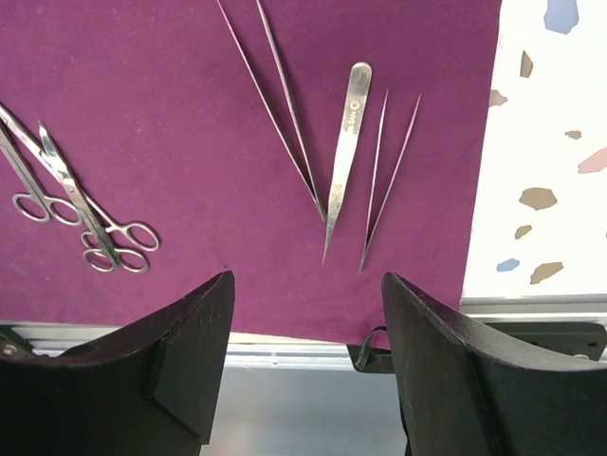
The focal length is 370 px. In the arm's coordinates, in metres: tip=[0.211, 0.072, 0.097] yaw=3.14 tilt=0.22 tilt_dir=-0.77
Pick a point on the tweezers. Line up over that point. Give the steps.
Tweezers: pixel (304, 173)
Where the gripper would land: (332, 166)
Gap right in the picture ~ -0.016 m
Gap up in the picture ~ -0.008 m
Picture right, in the arm's axes = (cos(yaw), sin(yaw)) = (cos(3.14), sin(3.14)) = (-1.000, 0.002)
Picture up, in the arm's axes = (-sin(yaw), cos(yaw)) = (-0.002, -1.000)
Move = gap right * picture right + gap up * picture up = -0.016 * (-1.000, 0.002) + (-0.008) * (-0.002, -1.000) = (0.016, 0.008) m
New position = tip + move = (0.211, 0.072) + (0.016, 0.008) = (0.227, 0.080) m
Length of the move = sqrt(0.016**2 + 0.008**2) = 0.018 m
Already lined up (within 0.02 m)? 0.018 < 0.02, so yes
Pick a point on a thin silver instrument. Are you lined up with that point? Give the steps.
Thin silver instrument: pixel (361, 73)
Where the gripper would land: (332, 166)
Gap right in the picture ~ 0.013 m
Gap up in the picture ~ 0.051 m
Picture right, in the arm's axes = (cos(yaw), sin(yaw)) = (cos(3.14), sin(3.14)) = (-1.000, 0.002)
Picture up, in the arm's axes = (-sin(yaw), cos(yaw)) = (-0.002, -1.000)
Move = gap right * picture right + gap up * picture up = 0.013 * (-1.000, 0.002) + 0.051 * (-0.002, -1.000) = (-0.013, -0.051) m
New position = tip + move = (0.211, 0.072) + (-0.013, -0.051) = (0.198, 0.021) m
Length of the move = sqrt((-0.013)**2 + (-0.051)**2) = 0.053 m
Lined up (within 0.02 m)? 0.053 >= 0.02, so no
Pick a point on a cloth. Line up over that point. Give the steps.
Cloth: pixel (139, 87)
Where the gripper would land: (332, 166)
Gap right in the picture ~ -0.106 m
Gap up in the picture ~ 0.039 m
Picture right, in the arm's axes = (cos(yaw), sin(yaw)) = (cos(3.14), sin(3.14)) = (-1.000, 0.002)
Picture up, in the arm's axes = (-sin(yaw), cos(yaw)) = (-0.002, -1.000)
Move = gap right * picture right + gap up * picture up = -0.106 * (-1.000, 0.002) + 0.039 * (-0.002, -1.000) = (0.106, -0.039) m
New position = tip + move = (0.211, 0.072) + (0.106, -0.039) = (0.317, 0.033) m
Length of the move = sqrt(0.106**2 + (-0.039)**2) = 0.113 m
Already lined up (within 0.02 m)? 0.113 >= 0.02, so no
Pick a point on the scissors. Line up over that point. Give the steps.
Scissors: pixel (93, 254)
Where the gripper would land: (332, 166)
Gap right in the picture ~ -0.199 m
Gap up in the picture ~ -0.106 m
Picture right, in the arm's axes = (cos(yaw), sin(yaw)) = (cos(3.14), sin(3.14)) = (-1.000, 0.002)
Picture up, in the arm's axes = (-sin(yaw), cos(yaw)) = (-0.002, -1.000)
Move = gap right * picture right + gap up * picture up = -0.199 * (-1.000, 0.002) + (-0.106) * (-0.002, -1.000) = (0.199, 0.106) m
New position = tip + move = (0.211, 0.072) + (0.199, 0.106) = (0.410, 0.178) m
Length of the move = sqrt(0.199**2 + 0.106**2) = 0.225 m
Already lined up (within 0.02 m)? 0.225 >= 0.02, so no
